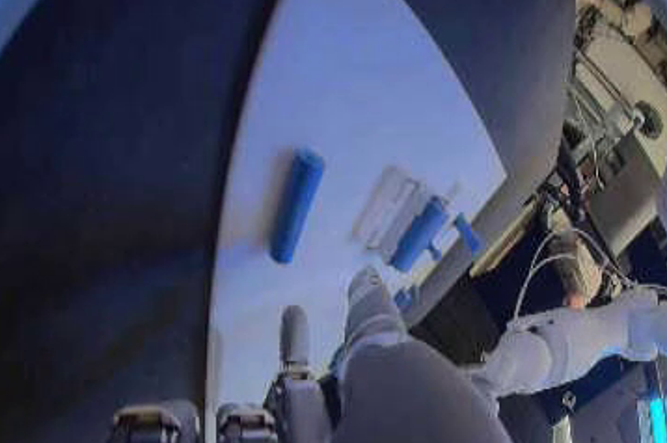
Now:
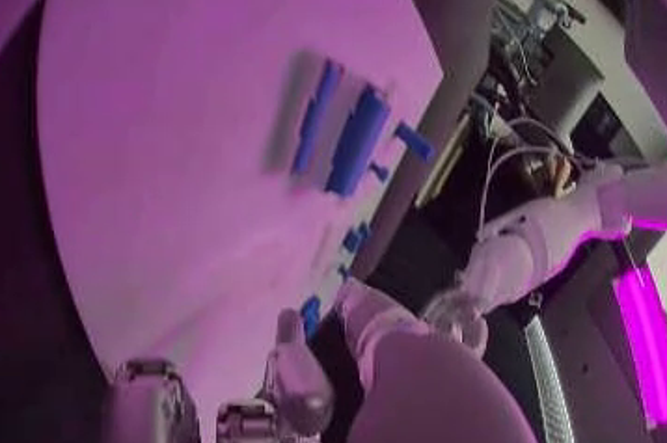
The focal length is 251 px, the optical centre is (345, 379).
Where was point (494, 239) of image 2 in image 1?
[521, 333]
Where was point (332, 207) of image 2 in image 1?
[391, 274]
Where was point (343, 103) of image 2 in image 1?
[413, 207]
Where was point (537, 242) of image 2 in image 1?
[559, 347]
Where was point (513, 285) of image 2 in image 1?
[527, 380]
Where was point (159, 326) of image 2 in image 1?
[252, 319]
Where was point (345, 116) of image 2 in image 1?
[412, 215]
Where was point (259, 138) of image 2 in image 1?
[350, 219]
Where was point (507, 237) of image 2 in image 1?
[532, 335]
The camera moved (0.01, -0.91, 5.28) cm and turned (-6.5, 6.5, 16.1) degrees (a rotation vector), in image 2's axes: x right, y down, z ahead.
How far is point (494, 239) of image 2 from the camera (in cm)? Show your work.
Same point in image 1: (521, 333)
Lens distortion: too large to triangulate
Depth by eye ≈ 31.6 cm
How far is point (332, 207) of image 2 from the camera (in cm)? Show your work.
Same point in image 1: (391, 274)
Lens distortion: too large to triangulate
Depth by eye ≈ 21.5 cm
